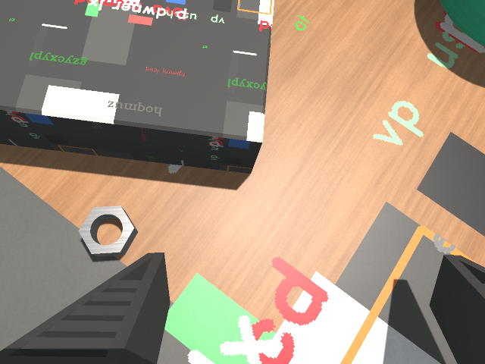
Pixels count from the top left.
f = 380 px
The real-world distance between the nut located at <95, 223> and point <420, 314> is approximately 98 millimetres.
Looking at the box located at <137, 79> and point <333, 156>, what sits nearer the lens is the box located at <137, 79>.
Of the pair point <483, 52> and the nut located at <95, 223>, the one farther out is point <483, 52>.
